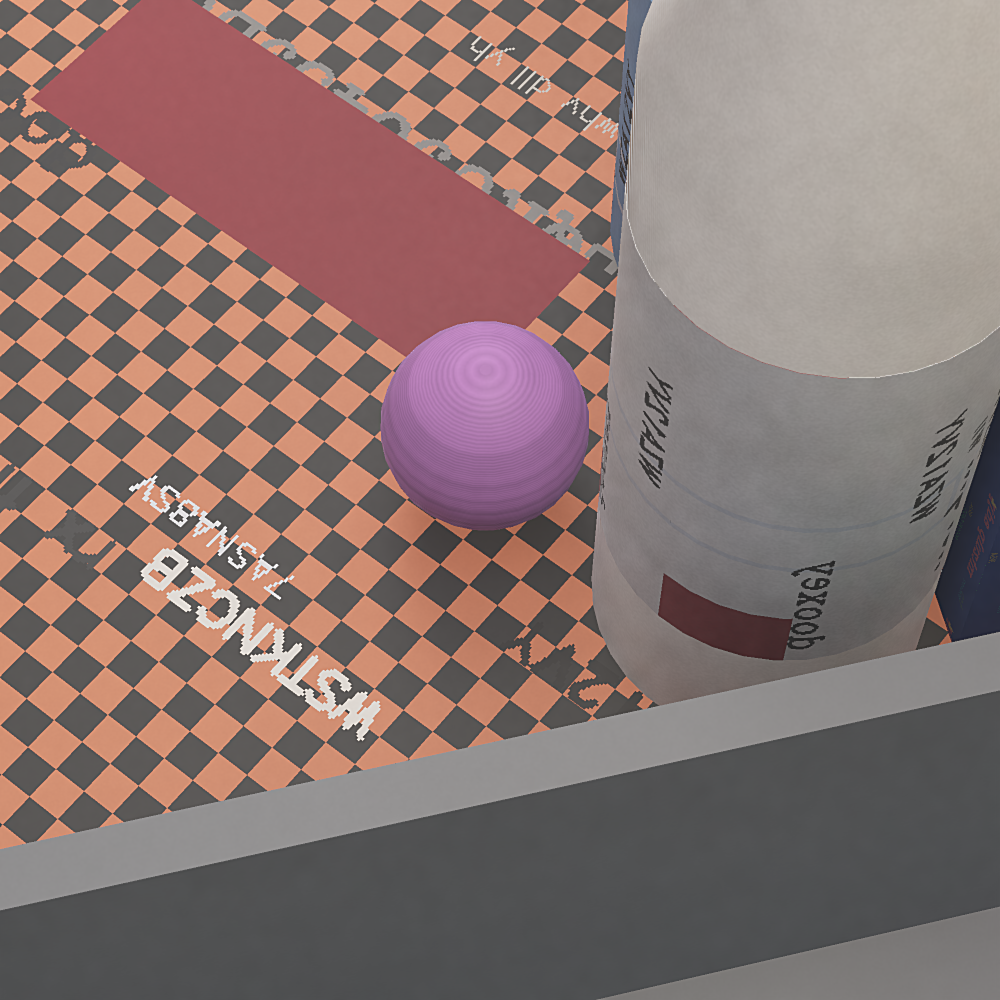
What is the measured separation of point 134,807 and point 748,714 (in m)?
0.174

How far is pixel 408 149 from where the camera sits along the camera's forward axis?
2.197ft

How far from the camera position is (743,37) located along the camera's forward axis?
41.9cm

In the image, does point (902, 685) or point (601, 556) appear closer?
point (902, 685)

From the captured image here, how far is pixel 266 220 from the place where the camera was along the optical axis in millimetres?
659

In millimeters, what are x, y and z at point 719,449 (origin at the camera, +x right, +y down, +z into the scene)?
(40, -9, 492)

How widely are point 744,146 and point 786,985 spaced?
0.683ft

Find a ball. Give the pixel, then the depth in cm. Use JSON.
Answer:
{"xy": [484, 425], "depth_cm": 57.9}

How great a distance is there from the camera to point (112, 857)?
17.62 inches

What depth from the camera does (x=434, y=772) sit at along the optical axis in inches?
17.95

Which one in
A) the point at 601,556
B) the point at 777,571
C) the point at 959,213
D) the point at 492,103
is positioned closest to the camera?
the point at 959,213

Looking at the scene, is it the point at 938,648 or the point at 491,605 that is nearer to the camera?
the point at 938,648

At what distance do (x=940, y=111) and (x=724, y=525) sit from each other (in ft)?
0.399

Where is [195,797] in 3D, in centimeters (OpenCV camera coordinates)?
(-6.6, 6.5, 58.3)

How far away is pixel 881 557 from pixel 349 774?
126mm

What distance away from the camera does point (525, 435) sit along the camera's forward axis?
0.581 meters

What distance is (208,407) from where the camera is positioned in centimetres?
63.2

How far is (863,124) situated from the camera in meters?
0.415
